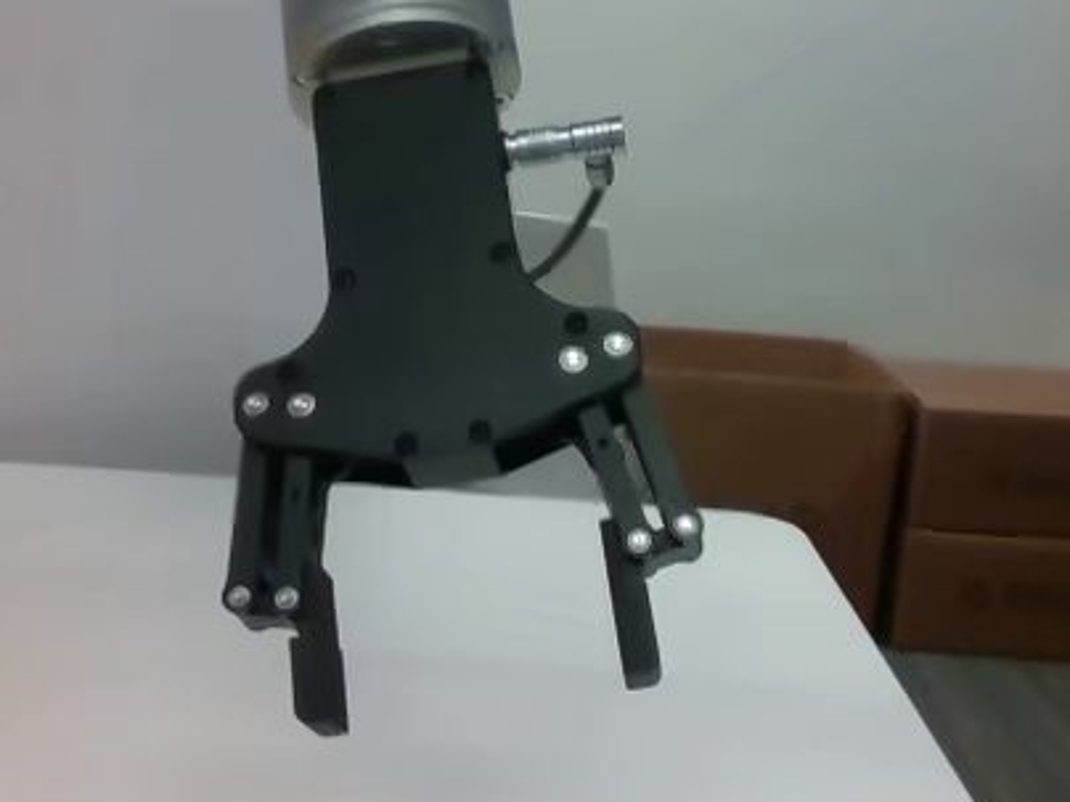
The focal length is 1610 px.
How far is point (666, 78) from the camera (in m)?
2.784
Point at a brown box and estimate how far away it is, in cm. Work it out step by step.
Location: (994, 596)
Opposite edges: (1024, 653), (1030, 540)
Apparent span = √((1030 - 1024)² + (653 - 540)²) = 113 px
Physical span ≈ 19.3 cm
Depth = focal length · physical span / apparent span = 1610 · 19.3 / 113 = 275.0 cm
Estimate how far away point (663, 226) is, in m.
2.851
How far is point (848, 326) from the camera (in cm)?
293.0
